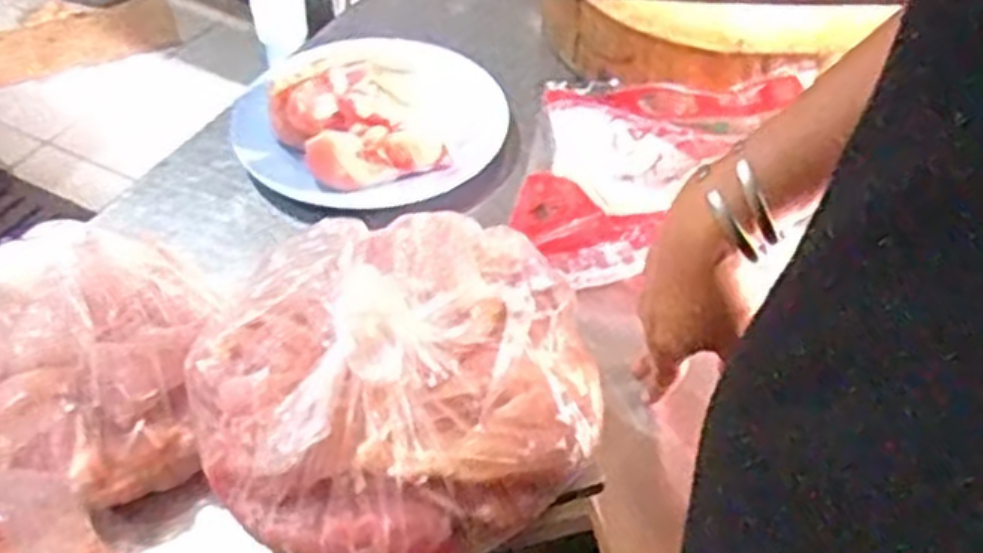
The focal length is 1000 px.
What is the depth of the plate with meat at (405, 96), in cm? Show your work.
Edges: (229, 125), (510, 125)
Real span ≈ 24.6 cm
Apparent span = 510 - 229 = 281 px
Depth = focal length · real span / apparent span = 1000 · 24.6 / 281 = 87.5 cm
